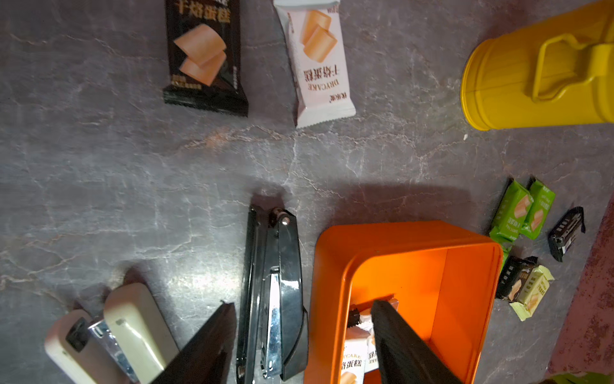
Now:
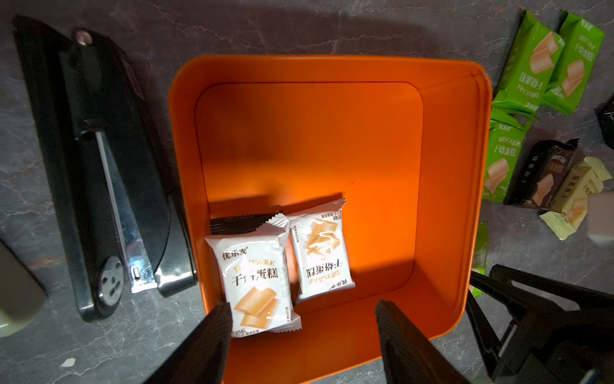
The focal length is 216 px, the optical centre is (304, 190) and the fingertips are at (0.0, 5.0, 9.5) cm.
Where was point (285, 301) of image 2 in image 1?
[360, 382]
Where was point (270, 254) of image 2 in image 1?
[360, 350]
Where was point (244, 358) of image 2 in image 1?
out of view
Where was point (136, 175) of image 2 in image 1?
[290, 300]
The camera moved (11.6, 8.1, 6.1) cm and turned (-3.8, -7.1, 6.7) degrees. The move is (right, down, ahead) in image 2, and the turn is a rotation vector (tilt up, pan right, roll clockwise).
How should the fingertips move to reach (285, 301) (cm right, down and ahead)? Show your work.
In image 1: (360, 382)
Lens distortion: small
With the camera's turn undone = (360, 382) rotated by (3.8, 7.1, -6.7) degrees = (407, 357)
Disparity in x = 407 − 285 = 122 px
Pixels from centre = 407 − 304 = 103 px
Depth = (focal length × move right − pixels from centre × move ahead) ÷ disparity = (216 × 11.6 − 103 × 6.1) ÷ 122 = (2505.6 − 628.3) ÷ 122 = 1877.3 ÷ 122 = 15.4 cm
Right of the camera ≈ -1.3 cm
Down from the camera ≈ 7.4 cm
Offset = (right, down, depth) − fingertips = (-1.3, 7.4, 15.4) − (0.0, 5.0, 9.5) = (-1.3, 2.4, 5.9) cm
Between the fingers? no
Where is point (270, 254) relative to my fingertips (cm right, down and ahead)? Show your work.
In image 1: (360, 350)
Lens distortion: small
With the camera's turn undone = (360, 350) rotated by (3.8, 7.1, -6.7) degrees = (404, 326)
Disparity in x = 404 − 270 = 134 px
Pixels from centre = 404 − 304 = 100 px
Depth = (focal length × move right − pixels from centre × move ahead) ÷ disparity = (216 × 11.6 − 100 × 6.1) ÷ 134 = (2505.6 − 610) ÷ 134 = 1895.6 ÷ 134 = 14.1 cm
Right of the camera ≈ -2.2 cm
Down from the camera ≈ 3.9 cm
Offset = (right, down, depth) − fingertips = (-2.2, 3.9, 14.1) − (0.0, 5.0, 9.5) = (-2.2, -1.1, 4.6) cm
Between the fingers? no
